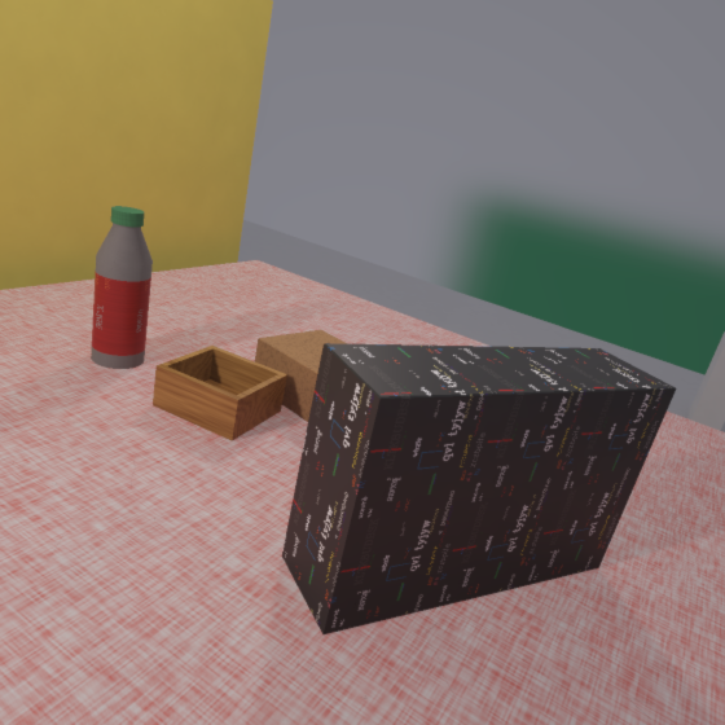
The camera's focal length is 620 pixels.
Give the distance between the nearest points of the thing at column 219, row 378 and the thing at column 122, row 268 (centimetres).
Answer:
Approx. 6.8 cm.
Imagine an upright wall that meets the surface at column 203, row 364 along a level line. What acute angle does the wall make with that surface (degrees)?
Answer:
Approx. 0°.
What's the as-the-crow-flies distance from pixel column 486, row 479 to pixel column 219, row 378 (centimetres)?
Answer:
Approx. 34.6 cm.
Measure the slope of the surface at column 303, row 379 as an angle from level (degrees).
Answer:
Approx. 90°.
